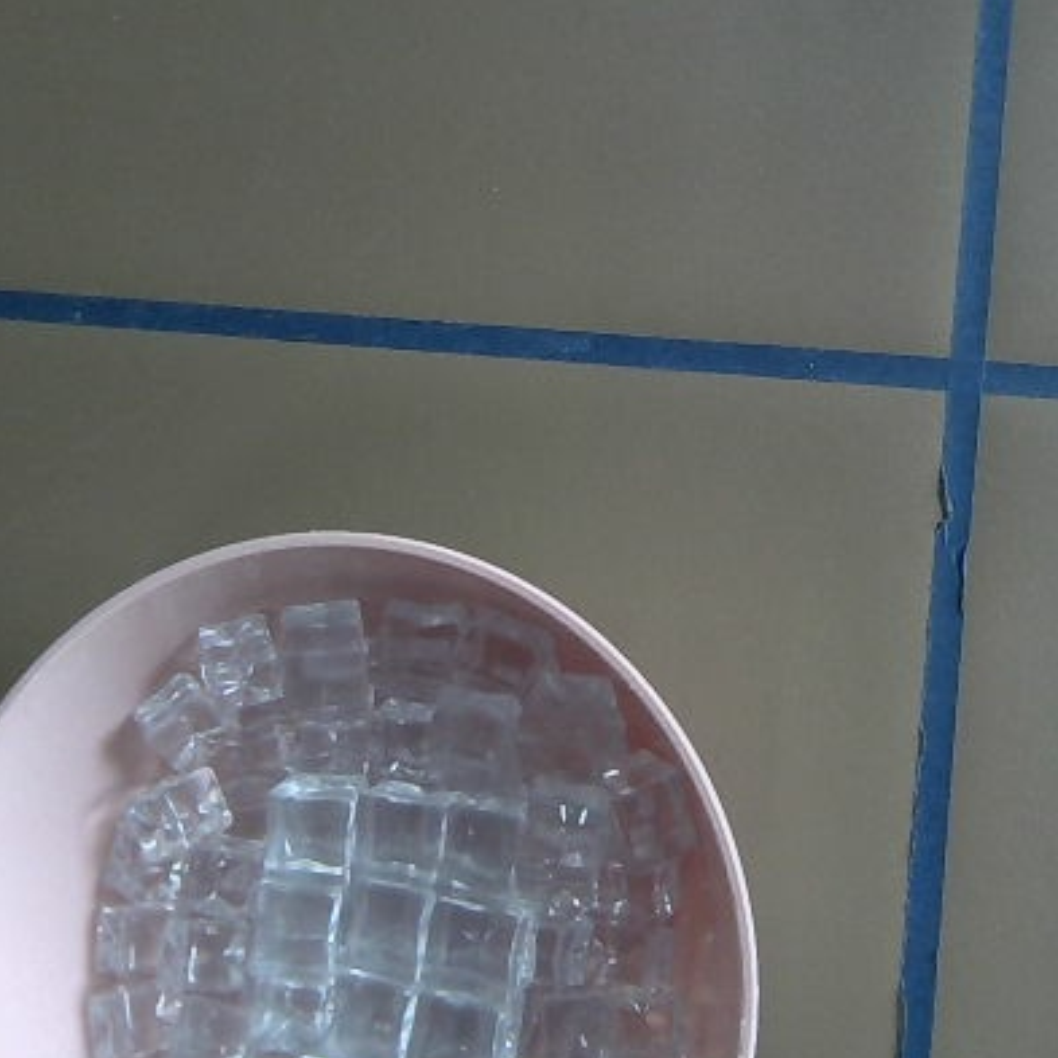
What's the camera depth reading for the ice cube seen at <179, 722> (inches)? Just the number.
13.5
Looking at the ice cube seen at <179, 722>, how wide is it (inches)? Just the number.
0.8
